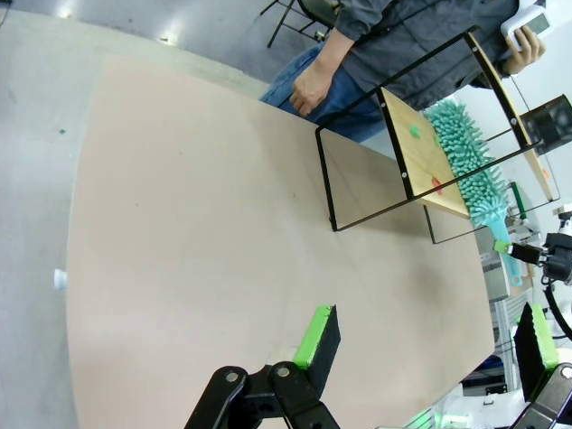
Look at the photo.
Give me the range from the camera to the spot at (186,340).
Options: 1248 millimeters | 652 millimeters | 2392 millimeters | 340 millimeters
340 millimeters
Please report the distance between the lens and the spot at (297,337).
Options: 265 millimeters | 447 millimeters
447 millimeters
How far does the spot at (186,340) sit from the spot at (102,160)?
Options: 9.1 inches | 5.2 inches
9.1 inches
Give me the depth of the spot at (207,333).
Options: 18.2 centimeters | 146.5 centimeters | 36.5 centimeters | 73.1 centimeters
36.5 centimeters
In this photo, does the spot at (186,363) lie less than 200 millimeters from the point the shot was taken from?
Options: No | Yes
No
